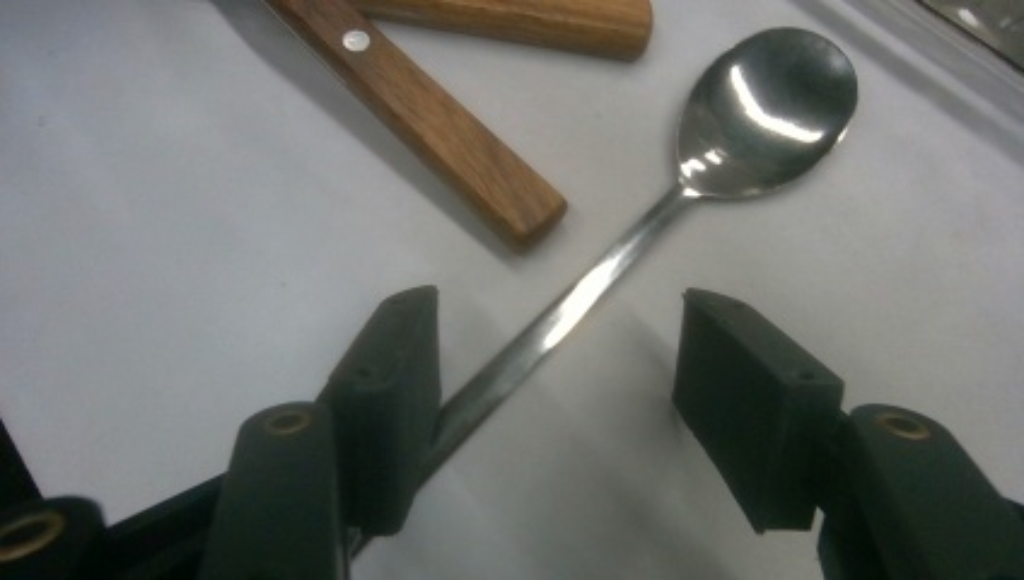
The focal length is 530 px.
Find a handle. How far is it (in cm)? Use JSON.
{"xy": [503, 187], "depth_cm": 11.4}
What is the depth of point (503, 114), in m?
0.134
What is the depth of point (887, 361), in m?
0.114
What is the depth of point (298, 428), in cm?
6.1
